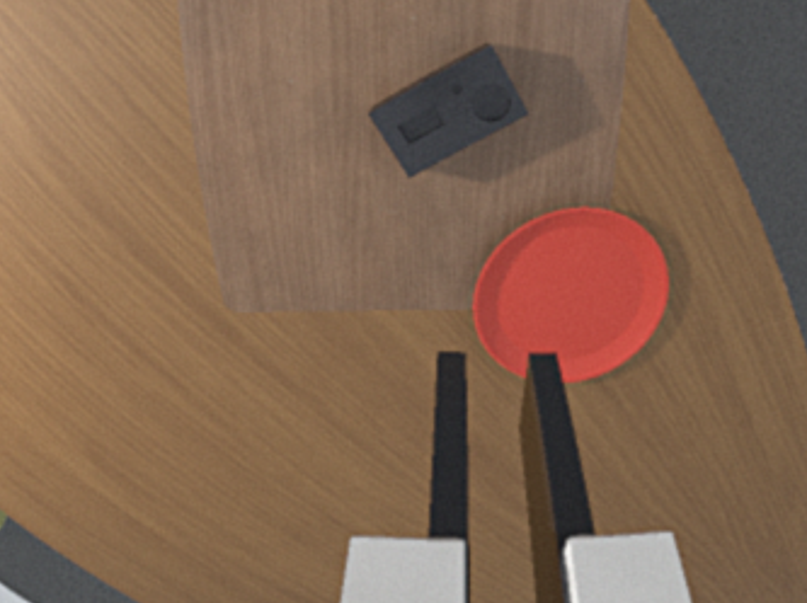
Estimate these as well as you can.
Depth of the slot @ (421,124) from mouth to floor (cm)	0.9
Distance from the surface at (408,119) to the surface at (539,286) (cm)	19.9
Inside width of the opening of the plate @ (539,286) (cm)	18.5
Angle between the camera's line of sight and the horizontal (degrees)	59
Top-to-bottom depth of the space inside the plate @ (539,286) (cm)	1.1
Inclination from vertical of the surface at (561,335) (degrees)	90
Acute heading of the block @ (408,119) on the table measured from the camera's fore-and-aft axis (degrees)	56
